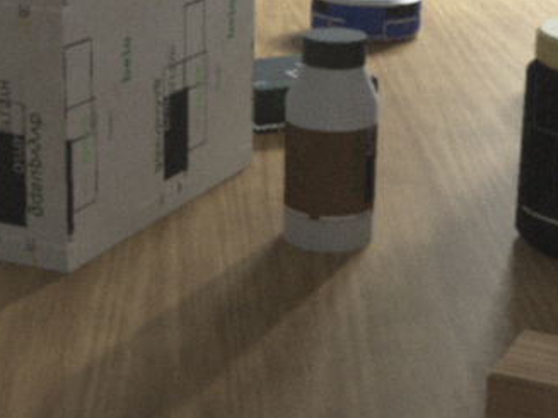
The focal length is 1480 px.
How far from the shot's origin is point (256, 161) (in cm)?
82.6

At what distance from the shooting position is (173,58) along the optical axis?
0.717 metres

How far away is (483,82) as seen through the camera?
1008 millimetres

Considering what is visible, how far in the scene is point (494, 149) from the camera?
85.8cm

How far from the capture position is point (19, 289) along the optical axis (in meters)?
0.645
